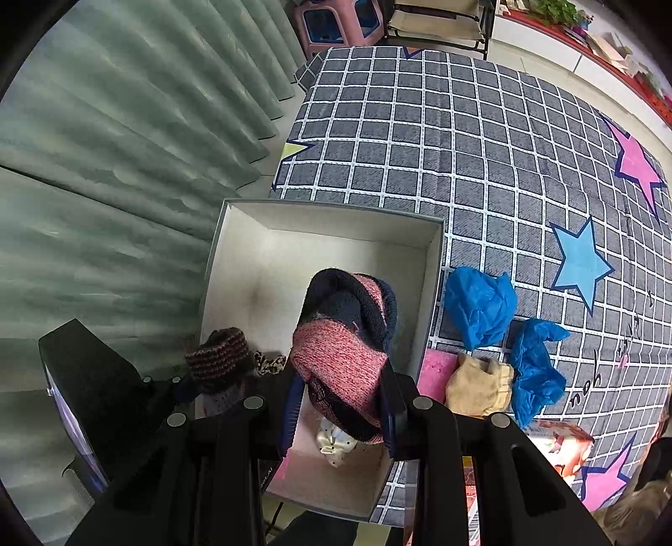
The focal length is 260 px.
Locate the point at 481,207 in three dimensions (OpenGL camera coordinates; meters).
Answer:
(0.169, 0.093, -0.262)

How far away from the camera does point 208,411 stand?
0.16 m

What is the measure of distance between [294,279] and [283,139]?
37.01 inches

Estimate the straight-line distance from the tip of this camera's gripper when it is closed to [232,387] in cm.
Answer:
9.1

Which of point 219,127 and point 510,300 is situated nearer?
point 510,300

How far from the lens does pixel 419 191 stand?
28.0 cm

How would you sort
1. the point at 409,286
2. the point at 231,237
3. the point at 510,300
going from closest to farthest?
the point at 510,300
the point at 231,237
the point at 409,286

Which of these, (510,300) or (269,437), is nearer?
(269,437)

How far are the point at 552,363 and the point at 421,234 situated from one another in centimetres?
23.1

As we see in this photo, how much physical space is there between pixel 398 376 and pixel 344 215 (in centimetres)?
15.7

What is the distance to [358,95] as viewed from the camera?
0.31 meters

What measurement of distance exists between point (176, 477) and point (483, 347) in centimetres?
28.9

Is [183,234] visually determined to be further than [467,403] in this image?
Yes

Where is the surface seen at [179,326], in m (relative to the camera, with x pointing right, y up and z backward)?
(-0.562, -0.141, -0.789)

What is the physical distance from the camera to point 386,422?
0.08 meters

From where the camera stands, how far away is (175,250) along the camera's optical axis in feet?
2.28

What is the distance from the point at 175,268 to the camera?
0.73 metres

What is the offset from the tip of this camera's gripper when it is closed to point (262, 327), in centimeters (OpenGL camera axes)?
(-9.4, -1.3, -17.7)

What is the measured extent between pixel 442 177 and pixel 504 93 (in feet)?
0.71

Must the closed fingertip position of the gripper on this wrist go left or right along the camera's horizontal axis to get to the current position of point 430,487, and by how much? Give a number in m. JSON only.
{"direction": "right", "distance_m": 0.020}

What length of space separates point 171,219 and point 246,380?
67.3 cm

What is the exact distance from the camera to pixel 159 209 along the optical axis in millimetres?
573

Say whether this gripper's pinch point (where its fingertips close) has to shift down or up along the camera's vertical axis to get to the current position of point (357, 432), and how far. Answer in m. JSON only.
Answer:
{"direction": "down", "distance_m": 0.024}

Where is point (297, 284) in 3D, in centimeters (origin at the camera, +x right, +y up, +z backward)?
(-4.8, 0.3, -30.1)

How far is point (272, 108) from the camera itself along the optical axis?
90.6cm

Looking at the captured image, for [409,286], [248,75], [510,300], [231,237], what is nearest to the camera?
[510,300]

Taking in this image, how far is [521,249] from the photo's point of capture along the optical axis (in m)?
0.25
